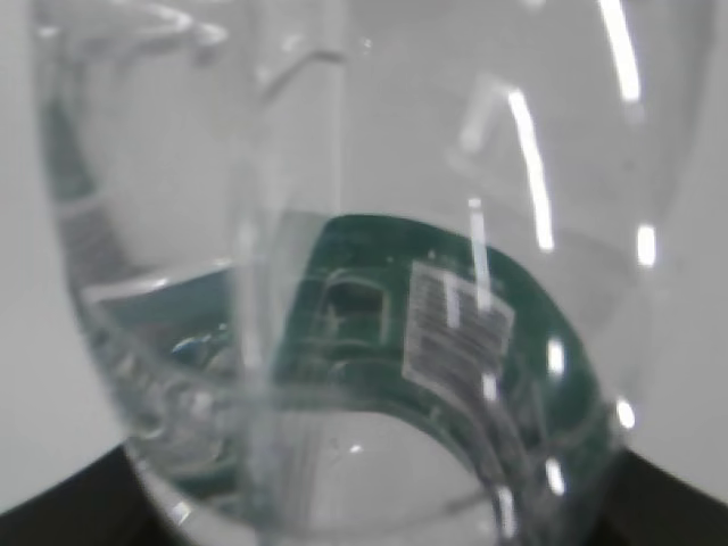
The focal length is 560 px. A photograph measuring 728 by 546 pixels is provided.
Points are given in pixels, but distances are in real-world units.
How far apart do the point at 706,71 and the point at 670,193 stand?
2.70 inches

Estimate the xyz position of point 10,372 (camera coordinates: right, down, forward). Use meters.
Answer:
(-0.193, 0.065, 0.306)

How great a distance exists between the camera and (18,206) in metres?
0.31

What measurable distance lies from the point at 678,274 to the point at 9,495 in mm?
386

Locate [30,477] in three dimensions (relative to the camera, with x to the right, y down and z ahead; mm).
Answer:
(-195, 130, 325)

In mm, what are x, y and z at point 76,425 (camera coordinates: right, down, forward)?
(-191, 115, 372)

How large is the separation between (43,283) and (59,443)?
0.10 meters

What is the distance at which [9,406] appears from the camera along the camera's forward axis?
12.04 inches

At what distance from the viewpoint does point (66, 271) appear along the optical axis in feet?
1.15

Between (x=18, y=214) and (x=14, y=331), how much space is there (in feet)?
0.21

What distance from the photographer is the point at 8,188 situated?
298 millimetres

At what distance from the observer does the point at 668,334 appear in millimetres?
307

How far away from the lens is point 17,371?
312 millimetres

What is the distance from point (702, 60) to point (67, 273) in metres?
0.39

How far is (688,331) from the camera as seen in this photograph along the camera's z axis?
304mm

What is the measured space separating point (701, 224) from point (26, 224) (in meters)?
0.37

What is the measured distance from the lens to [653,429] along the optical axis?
0.992ft

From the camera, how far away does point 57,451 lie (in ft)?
1.15
